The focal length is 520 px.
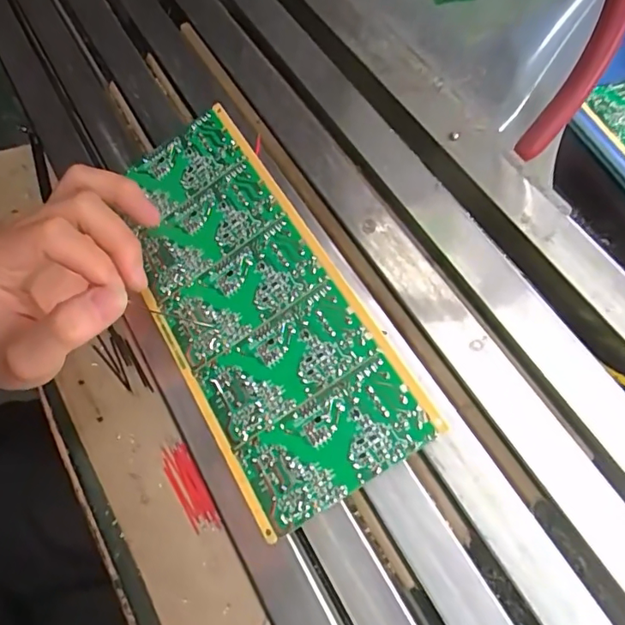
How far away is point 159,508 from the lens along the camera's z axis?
0.294 metres

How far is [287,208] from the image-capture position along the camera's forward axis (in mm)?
275

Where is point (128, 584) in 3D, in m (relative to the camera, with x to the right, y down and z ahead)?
(-0.097, 0.142, 0.278)

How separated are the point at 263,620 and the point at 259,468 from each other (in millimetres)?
91

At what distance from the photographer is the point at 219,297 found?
0.894 feet

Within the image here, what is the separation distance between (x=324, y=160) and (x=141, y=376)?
17.4cm

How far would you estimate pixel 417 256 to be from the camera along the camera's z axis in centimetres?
28.4

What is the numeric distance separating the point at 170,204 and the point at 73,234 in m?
0.074

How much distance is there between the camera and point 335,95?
321 mm

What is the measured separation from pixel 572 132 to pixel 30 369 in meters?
0.403

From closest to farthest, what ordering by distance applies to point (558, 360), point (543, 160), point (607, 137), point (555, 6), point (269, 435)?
point (543, 160)
point (555, 6)
point (269, 435)
point (558, 360)
point (607, 137)

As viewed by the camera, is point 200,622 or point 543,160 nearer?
point 543,160

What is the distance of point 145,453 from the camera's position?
0.304 metres

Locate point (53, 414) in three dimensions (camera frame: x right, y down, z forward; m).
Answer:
(-0.156, 0.061, 0.307)

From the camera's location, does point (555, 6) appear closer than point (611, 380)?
Yes

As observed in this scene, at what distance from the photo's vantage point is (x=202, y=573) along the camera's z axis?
0.929 ft

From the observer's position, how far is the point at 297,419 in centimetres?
24.9

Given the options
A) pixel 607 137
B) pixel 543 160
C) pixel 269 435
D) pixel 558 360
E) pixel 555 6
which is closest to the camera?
pixel 543 160

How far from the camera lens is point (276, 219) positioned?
0.899ft

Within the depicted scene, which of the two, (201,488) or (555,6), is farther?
(201,488)

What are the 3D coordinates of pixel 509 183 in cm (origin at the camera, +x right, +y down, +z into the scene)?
(10.4, -7.0, 28.4)

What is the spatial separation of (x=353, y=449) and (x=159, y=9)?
1.098ft

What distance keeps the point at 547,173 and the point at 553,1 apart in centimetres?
7.6
